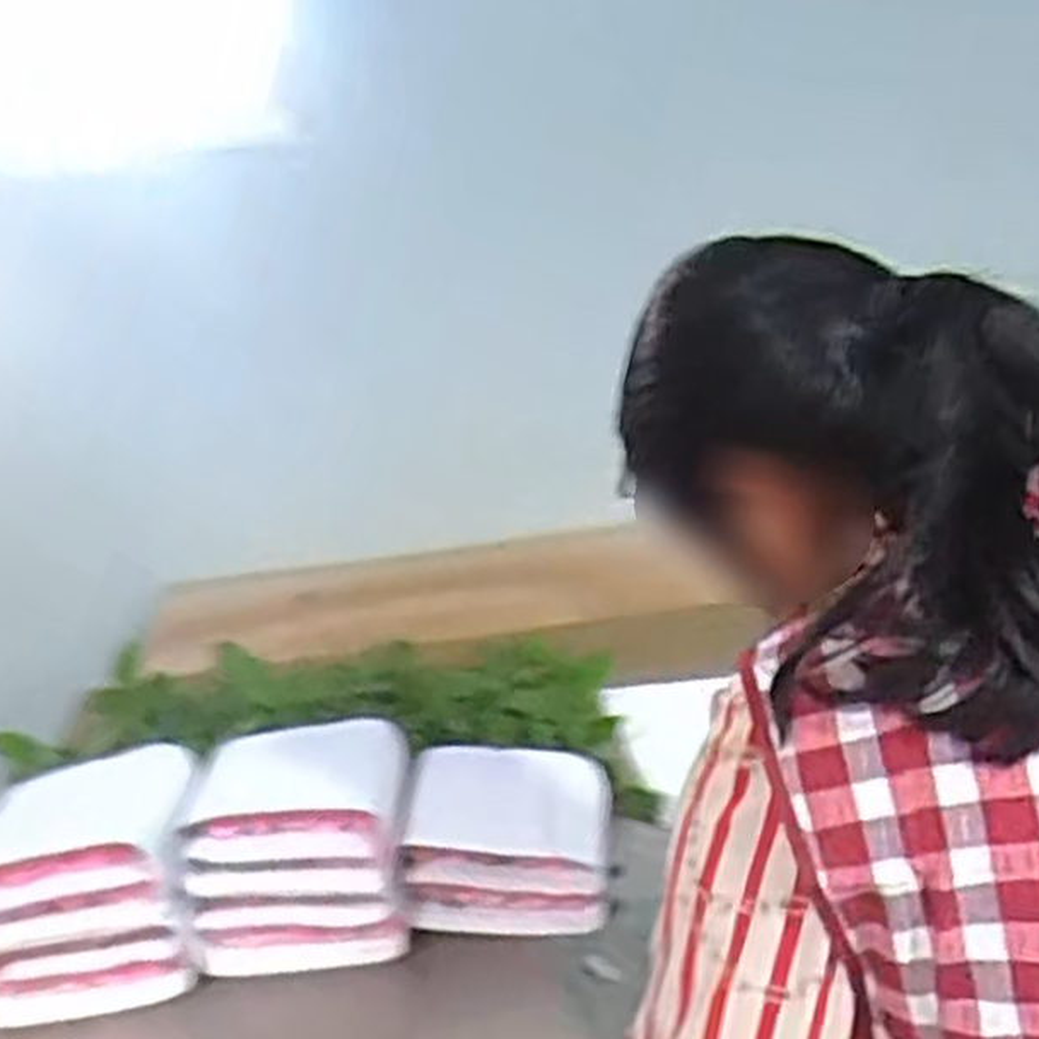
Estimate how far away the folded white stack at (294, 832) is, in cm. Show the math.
Opposite edges: (299, 727), (297, 972)
Real size ≈ 22.8 cm
Size in the image = √((299 − 297)² + (972 − 727)²) = 245 px
Focal length ≈ 1250 px
Depth = focal length × real size / size in the image = 1250 × 22.8 / 245 = 116.3 cm
